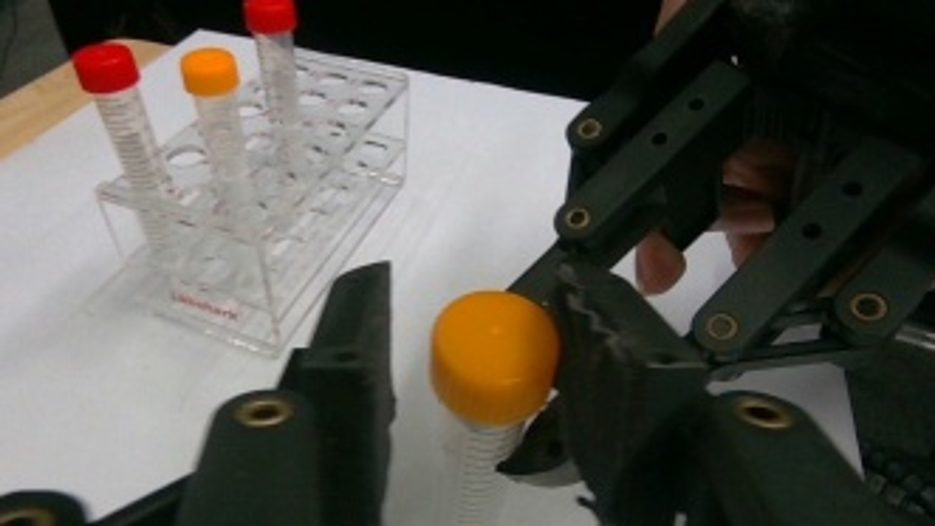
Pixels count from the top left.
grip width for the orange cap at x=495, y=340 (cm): 2.0
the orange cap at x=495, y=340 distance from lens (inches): 3.9
